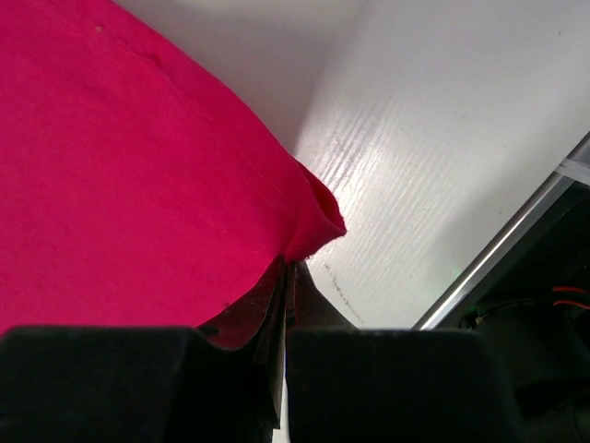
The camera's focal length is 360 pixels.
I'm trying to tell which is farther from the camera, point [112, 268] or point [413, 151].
Point [112, 268]

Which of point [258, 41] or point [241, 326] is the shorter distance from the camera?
Point [241, 326]

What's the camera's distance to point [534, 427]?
About 16.3 cm

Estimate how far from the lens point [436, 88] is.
About 17.0 cm

